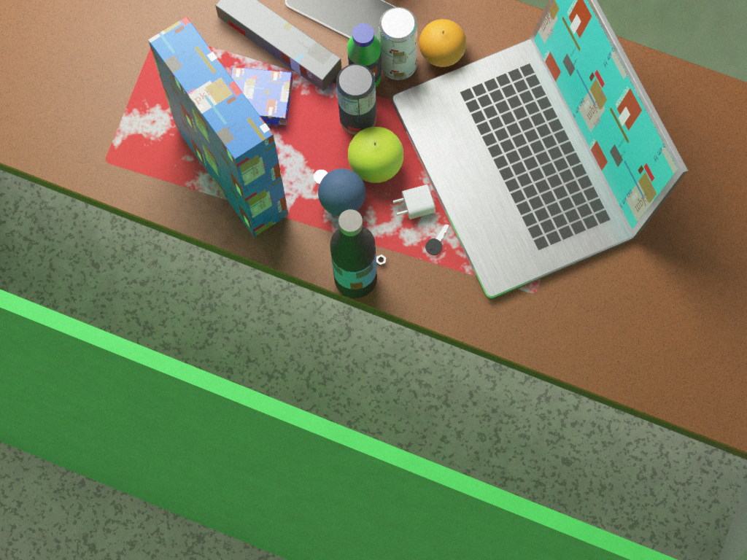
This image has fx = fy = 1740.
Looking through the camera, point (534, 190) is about 244 centimeters away.
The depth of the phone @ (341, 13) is 254 centimeters.
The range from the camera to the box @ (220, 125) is 218 centimeters.
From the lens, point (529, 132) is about 247 centimeters away.
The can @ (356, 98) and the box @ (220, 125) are 25 centimeters apart.
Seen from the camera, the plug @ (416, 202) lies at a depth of 243 centimeters.
